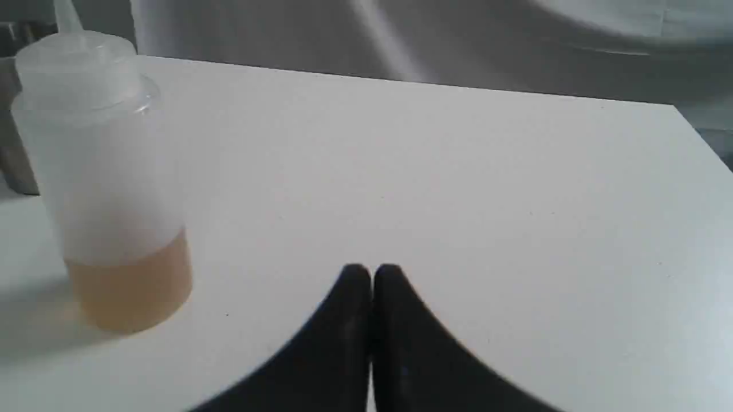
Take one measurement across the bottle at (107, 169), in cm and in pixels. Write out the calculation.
Actual size ≈ 17.9 cm
Edges: (59, 31), (161, 321)
Apparent size = √((161 - 59)² + (321 - 31)²) = 307 px
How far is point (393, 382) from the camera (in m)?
0.072
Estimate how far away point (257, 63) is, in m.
1.369
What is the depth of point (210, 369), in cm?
30.6
